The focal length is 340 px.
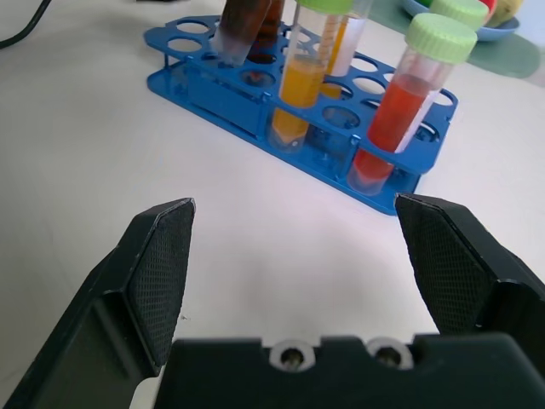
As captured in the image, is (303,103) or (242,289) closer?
(242,289)

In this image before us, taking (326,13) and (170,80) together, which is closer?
(326,13)

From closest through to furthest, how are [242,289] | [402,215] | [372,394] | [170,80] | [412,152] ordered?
[372,394] < [402,215] < [242,289] < [412,152] < [170,80]

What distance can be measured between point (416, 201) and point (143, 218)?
0.069 meters

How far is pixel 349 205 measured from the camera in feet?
0.783

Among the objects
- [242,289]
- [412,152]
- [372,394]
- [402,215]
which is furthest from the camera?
[412,152]

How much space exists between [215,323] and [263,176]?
11.2 centimetres

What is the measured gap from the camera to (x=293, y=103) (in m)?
0.232

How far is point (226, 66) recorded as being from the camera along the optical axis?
253mm

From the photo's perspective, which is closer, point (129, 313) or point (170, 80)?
point (129, 313)

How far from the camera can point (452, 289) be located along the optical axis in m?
0.072

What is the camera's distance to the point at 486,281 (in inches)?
2.46

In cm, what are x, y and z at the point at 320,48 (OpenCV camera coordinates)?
(3.2, -9.5, 20.6)

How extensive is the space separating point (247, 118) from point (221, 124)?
26 millimetres

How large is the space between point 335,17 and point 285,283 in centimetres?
15.5

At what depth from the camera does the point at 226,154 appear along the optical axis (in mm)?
252

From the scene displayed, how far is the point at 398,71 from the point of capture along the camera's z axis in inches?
7.65

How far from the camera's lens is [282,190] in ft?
0.777

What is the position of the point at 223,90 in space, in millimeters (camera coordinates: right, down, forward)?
(-33, -84, 251)

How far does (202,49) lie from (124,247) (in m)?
0.231

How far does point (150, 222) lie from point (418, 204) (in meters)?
0.067

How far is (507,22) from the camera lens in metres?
0.521

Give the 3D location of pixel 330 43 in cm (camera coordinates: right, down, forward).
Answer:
(3.8, -9.9, 20.6)
